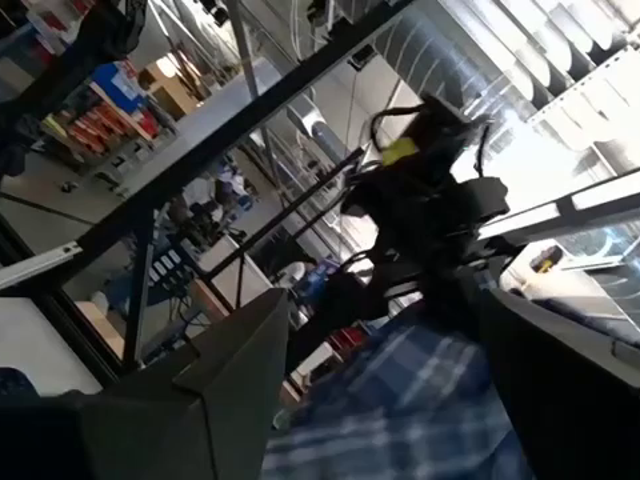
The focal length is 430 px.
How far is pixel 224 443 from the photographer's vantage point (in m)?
0.070

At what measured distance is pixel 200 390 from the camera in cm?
6.1

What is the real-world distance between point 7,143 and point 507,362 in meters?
0.991

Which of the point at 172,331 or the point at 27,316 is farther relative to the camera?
the point at 172,331

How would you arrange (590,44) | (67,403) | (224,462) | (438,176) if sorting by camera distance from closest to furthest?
1. (67,403)
2. (224,462)
3. (438,176)
4. (590,44)

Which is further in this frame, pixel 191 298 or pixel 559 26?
pixel 191 298

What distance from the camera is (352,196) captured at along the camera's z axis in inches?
16.63

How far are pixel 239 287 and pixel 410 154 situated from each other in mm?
2720

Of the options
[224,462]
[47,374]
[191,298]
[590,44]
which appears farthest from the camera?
[191,298]

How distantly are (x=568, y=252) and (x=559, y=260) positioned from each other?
42.6 centimetres

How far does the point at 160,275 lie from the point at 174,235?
0.269 m

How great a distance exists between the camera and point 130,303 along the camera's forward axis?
77.6cm

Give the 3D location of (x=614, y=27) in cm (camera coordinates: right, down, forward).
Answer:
(108.6, -78.6, 152.3)

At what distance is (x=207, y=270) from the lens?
9.717 feet

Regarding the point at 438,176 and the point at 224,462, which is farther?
the point at 438,176

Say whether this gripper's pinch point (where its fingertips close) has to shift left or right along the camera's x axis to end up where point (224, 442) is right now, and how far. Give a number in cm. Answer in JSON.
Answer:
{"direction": "left", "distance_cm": 3.1}

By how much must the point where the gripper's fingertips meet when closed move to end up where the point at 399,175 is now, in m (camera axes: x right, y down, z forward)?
(0.057, -0.077, 0.283)

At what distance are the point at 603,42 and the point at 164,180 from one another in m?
1.713

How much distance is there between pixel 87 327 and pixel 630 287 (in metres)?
2.656

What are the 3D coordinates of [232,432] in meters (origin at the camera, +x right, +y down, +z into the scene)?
(-0.015, 0.032, 0.073)

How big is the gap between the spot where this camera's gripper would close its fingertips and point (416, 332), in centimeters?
24.3

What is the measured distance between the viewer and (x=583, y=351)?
6.7cm

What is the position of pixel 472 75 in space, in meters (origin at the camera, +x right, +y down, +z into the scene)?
(0.821, -0.884, 2.265)

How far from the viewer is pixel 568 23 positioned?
1.638 meters

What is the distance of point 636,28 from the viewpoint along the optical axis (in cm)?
153.7

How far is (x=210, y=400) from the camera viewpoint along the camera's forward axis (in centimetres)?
6.3

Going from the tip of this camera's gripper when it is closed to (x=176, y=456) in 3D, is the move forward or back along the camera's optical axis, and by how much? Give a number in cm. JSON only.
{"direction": "back", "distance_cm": 5.4}
